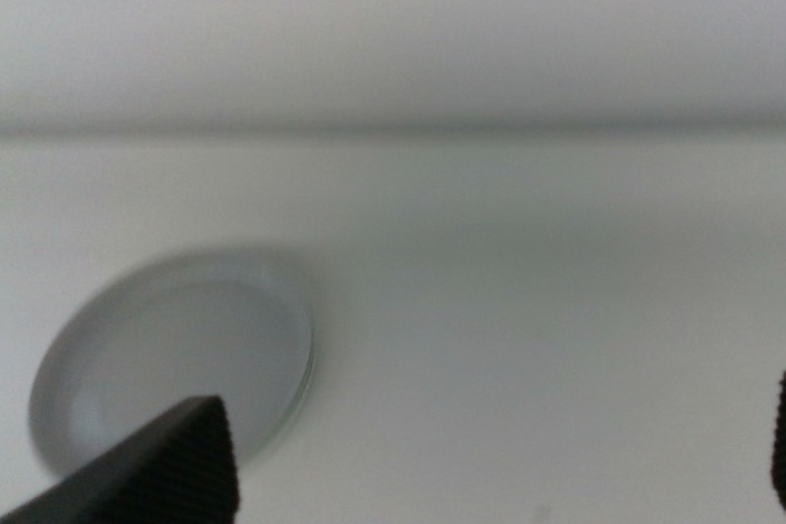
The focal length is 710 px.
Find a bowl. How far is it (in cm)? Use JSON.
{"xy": [165, 366], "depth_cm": 49.9}
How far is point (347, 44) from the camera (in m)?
0.64
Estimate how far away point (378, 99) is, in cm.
69.0
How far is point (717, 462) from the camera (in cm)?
42.9
